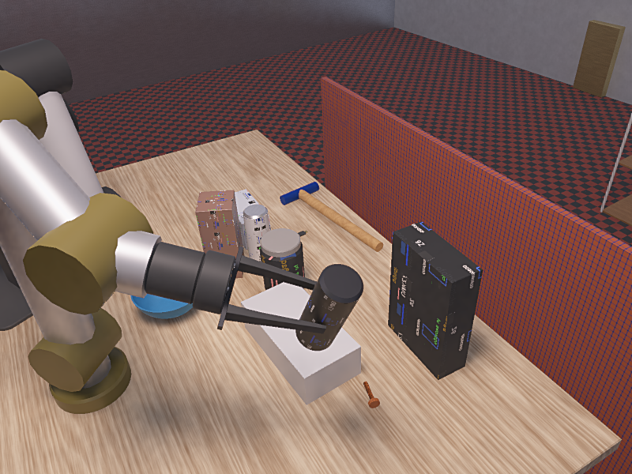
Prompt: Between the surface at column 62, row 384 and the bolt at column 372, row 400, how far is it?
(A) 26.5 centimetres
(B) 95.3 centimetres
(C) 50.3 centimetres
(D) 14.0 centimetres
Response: (C)

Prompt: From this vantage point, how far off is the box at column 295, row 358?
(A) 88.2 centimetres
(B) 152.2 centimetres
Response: (A)

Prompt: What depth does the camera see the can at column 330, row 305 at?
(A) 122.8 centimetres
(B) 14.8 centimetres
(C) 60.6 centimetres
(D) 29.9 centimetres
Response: (C)

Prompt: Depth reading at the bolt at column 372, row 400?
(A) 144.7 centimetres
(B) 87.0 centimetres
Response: (B)

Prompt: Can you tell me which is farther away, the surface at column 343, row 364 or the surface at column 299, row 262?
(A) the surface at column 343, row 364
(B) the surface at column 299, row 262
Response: (B)

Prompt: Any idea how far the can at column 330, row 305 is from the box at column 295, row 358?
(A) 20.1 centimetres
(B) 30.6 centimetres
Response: (B)

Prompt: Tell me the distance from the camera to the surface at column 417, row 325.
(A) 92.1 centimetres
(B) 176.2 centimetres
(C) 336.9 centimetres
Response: (A)

